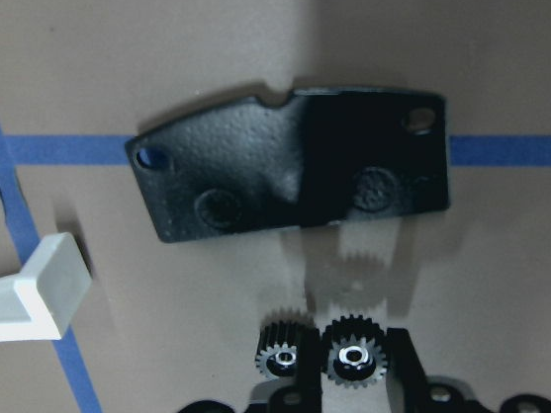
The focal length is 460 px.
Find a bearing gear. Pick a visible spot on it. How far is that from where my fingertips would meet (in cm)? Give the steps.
Where the fingertips would meet: pixel (352, 357), depth ≈ 16.0 cm
Bearing gear: pixel (355, 359), depth ≈ 14.5 cm
Forward = object depth - fingertip depth = 14.5 - 16.0 = -1.5 cm
Right of the fingertips ≈ 0.0 cm
Down from the fingertips ≈ -0.5 cm
Straight-line distance = √(forward² + right² + down²) = √((-1.5)² + 0.0² + (-0.5)²) = 1.6 cm
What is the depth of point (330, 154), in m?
0.126
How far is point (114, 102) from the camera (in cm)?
13.2
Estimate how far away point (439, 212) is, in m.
0.145
